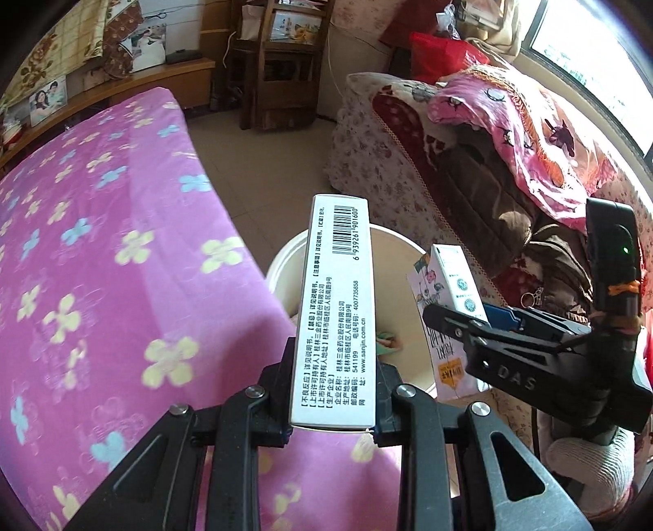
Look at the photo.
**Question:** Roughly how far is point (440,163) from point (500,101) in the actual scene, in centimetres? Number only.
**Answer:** 22

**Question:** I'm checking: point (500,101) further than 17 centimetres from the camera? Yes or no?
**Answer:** Yes.

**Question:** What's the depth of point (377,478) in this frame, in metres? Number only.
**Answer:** 0.12

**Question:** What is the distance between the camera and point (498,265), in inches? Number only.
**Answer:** 17

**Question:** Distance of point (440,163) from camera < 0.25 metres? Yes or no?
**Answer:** No.

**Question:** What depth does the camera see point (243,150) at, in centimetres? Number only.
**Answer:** 101

